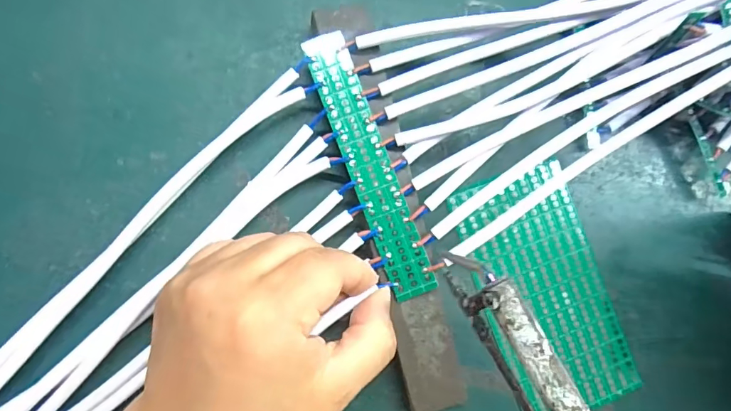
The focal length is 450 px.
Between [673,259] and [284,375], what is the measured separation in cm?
23.2

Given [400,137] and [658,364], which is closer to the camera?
[400,137]

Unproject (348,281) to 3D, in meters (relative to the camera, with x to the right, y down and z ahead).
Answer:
(-0.007, 0.031, 0.183)

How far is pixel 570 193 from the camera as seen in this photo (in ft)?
0.820

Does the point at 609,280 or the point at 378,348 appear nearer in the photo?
the point at 378,348

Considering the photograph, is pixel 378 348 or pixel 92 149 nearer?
pixel 378 348

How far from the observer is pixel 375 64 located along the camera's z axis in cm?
22.0

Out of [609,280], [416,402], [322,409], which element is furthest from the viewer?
[609,280]

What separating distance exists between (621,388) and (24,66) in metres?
0.348

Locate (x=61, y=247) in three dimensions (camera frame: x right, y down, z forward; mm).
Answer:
(-143, 20, 211)

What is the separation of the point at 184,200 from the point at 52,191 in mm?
62

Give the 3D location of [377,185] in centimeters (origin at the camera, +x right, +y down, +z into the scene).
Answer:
(0.6, -1.0, 21.6)

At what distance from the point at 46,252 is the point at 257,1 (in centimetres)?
16.1

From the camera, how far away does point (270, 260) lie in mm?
168

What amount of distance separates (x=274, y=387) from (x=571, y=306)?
0.168 m

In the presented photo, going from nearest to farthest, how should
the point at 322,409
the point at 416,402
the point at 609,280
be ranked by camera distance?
the point at 322,409
the point at 416,402
the point at 609,280

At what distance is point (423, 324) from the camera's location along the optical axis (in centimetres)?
21.7

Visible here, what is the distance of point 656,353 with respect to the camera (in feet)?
0.819

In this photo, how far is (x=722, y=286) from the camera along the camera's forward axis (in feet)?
0.858

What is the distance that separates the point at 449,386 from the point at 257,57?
192 mm

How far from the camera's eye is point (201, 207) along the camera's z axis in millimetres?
222

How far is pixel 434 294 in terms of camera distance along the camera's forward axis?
21.9 centimetres

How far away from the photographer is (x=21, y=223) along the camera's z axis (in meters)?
0.212
